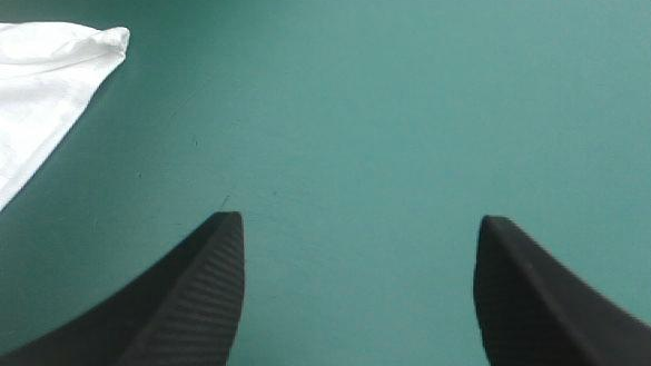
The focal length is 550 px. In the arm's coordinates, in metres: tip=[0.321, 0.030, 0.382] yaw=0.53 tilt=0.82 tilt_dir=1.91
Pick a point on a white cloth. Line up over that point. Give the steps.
White cloth: pixel (56, 62)
Spot straight below the gripper: (267, 332)
Gap right in the image ≈ -0.181 m
Gap up in the image ≈ 0.192 m
Image right, in the arm's axes = (cos(yaw), sin(yaw)) = (cos(0.53), sin(0.53)) = (0.863, 0.506)
Image up, in the arm's axes = (-sin(yaw), cos(yaw)) = (-0.506, 0.863)
Move = gap right · image right + gap up · image up = -0.181 · (0.863, 0.506) + 0.192 · (-0.506, 0.863) = (-0.253, 0.074) m
New position = tip + move = (0.321, 0.030) + (-0.253, 0.074) = (0.068, 0.104) m
Length of the move = √((-0.253)² + 0.074²) = 0.264 m
Lined up before moving (within 0.02 m)? 0.264 ≥ 0.02, so no
